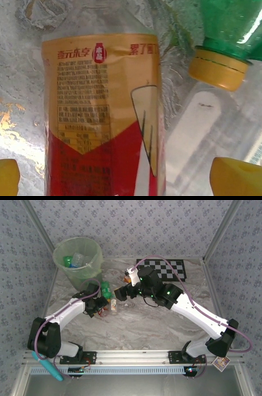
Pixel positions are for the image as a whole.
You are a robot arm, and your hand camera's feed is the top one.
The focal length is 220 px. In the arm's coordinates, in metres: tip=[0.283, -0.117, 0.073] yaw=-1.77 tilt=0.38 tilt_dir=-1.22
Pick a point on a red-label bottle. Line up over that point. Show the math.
Red-label bottle: pixel (103, 121)
Spot straight below the gripper: (113, 171)
Gap right in the picture ≈ -0.005 m
Gap up in the picture ≈ 0.023 m
Picture right, in the arm's axes = (cos(yaw), sin(yaw)) = (cos(-1.77), sin(-1.77)) = (-0.198, -0.980)
Picture up, in the arm's axes = (-sin(yaw), cos(yaw)) = (0.980, -0.198)
Move = gap right × picture right + gap up × picture up = -0.005 × (-0.198, -0.980) + 0.023 × (0.980, -0.198) = (0.024, 0.000) m
New position = tip + move = (0.283, -0.117) + (0.024, 0.000) = (0.307, -0.117) m
Distance to move = √(0.024² + 0.000²) = 0.024 m
Lined up before the move (within 0.02 m)? 0.024 ≥ 0.02, so no
